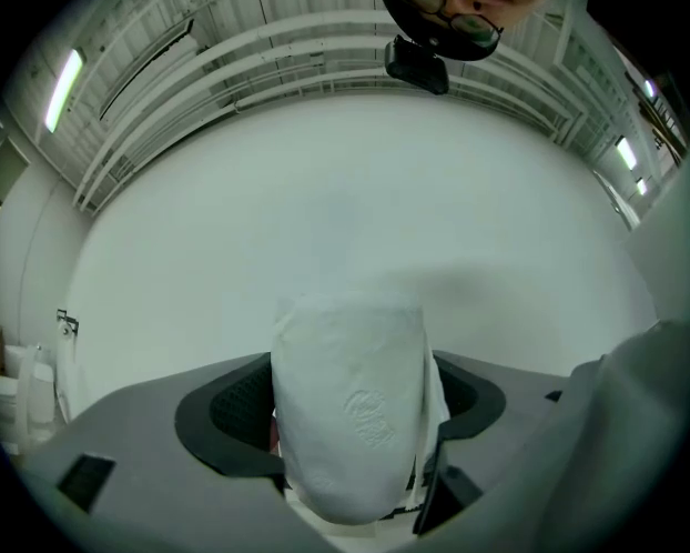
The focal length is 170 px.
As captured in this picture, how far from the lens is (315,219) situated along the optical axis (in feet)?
1.066

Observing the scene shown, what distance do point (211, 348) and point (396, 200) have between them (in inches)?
18.23

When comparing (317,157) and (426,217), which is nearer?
(426,217)

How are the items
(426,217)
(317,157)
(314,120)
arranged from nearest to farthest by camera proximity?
(426,217) → (317,157) → (314,120)

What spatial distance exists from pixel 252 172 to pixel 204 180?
0.247 meters

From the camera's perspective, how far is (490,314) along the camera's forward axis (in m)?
0.223

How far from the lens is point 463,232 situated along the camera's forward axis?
11.36 inches

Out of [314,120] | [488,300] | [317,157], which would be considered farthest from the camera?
[314,120]

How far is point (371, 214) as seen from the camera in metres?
0.319

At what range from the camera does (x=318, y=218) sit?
32.6 centimetres

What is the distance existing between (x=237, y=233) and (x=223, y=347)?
9.37 inches

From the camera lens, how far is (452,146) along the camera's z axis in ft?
1.415

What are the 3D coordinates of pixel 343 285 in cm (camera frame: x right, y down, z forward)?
(-0.3, 1.5, 26.4)

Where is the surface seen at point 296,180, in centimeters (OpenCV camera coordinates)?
(-12.4, -24.7, 38.6)

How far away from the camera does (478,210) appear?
310mm

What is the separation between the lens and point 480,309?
9.01 inches

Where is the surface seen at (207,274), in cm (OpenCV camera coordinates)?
(-29.1, -0.3, 29.8)

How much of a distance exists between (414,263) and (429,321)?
9.8 centimetres

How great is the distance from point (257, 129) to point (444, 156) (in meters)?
0.855

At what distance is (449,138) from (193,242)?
2.965ft

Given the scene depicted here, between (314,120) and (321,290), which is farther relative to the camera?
(314,120)

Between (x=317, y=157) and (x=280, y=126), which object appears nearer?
(x=317, y=157)

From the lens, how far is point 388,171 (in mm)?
374
